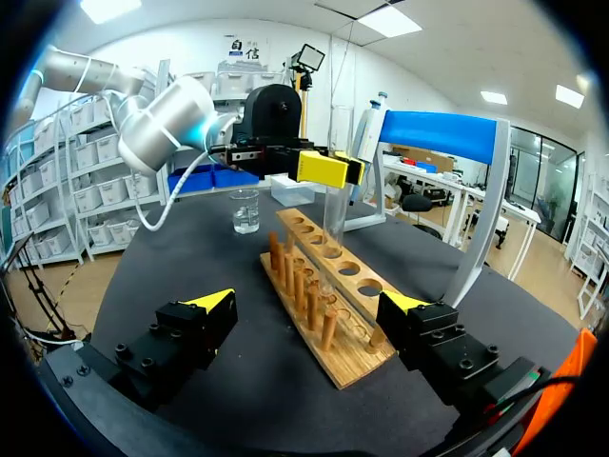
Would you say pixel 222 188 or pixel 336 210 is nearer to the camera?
pixel 336 210

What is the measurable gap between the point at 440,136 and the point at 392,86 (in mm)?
3586

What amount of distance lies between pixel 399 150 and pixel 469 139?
131.57 inches

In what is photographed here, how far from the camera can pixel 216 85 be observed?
144.2 centimetres

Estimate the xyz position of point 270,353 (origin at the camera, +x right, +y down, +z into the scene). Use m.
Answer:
(-0.040, 0.137, 0.175)

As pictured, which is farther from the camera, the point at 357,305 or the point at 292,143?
the point at 292,143

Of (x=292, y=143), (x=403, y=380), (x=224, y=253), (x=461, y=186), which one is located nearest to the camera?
(x=403, y=380)

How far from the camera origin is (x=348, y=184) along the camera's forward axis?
0.180 meters

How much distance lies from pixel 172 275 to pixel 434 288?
42.9 cm

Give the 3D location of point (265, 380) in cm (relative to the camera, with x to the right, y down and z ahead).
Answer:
(-4.2, 15.1, 14.5)

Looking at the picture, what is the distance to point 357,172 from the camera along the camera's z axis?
0.169m

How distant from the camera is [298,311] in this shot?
217 millimetres

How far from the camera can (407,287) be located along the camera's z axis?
0.273m

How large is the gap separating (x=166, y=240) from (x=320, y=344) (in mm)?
394

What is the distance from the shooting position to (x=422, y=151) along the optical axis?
2.729 metres

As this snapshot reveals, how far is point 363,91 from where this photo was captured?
2.525m

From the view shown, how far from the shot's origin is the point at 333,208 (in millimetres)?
184

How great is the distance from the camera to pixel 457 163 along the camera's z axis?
4.287 m

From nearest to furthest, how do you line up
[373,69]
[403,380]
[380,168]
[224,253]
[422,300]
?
[403,380] → [422,300] → [224,253] → [380,168] → [373,69]

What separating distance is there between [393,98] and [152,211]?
371.4 centimetres

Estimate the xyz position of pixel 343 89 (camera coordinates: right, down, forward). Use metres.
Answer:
(0.503, -1.885, 2.375)

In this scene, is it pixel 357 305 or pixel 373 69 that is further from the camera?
pixel 373 69

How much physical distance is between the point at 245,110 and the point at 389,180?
336.7cm
